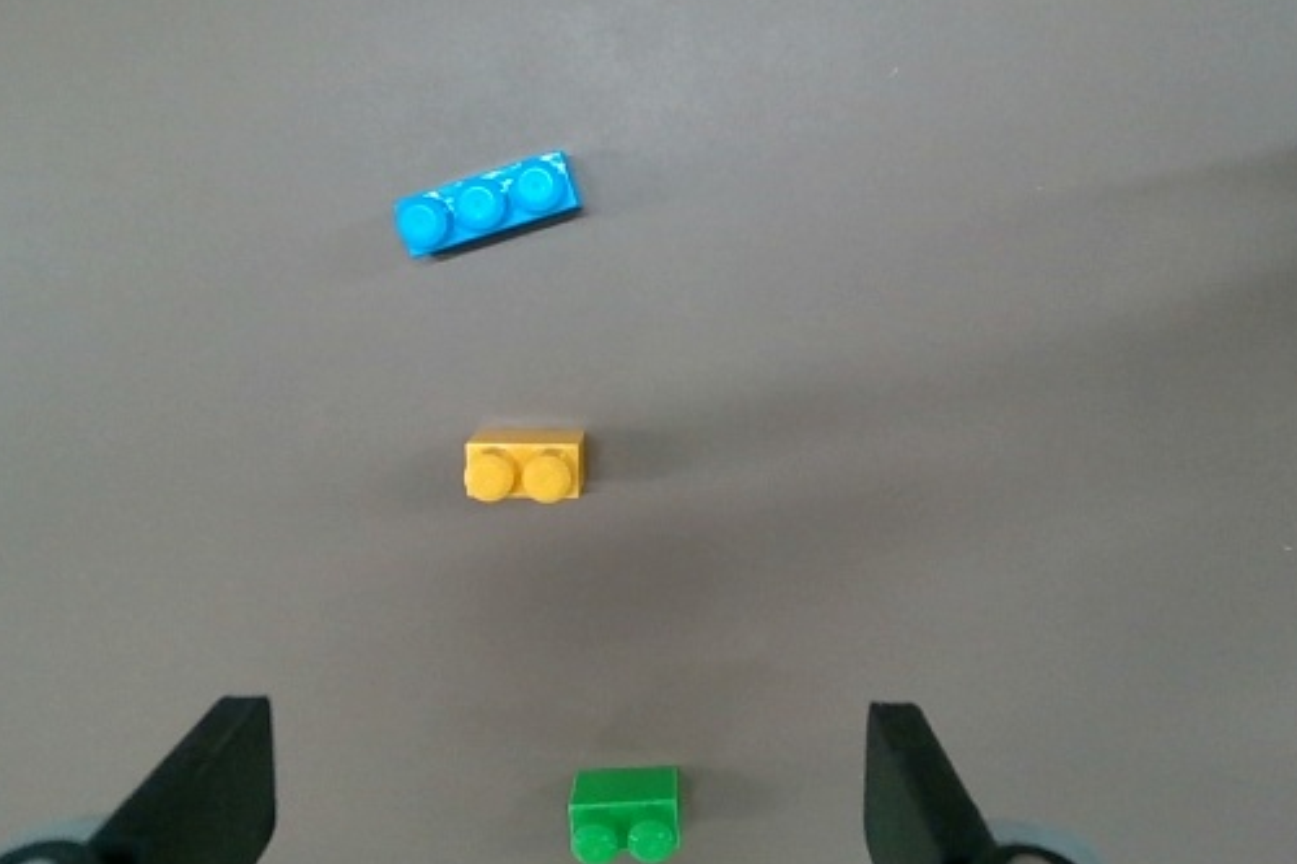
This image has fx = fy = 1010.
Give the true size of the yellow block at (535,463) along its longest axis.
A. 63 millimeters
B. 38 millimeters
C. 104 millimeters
A. 63 millimeters
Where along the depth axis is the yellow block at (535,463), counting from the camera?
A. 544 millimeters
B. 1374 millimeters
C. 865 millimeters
A. 544 millimeters
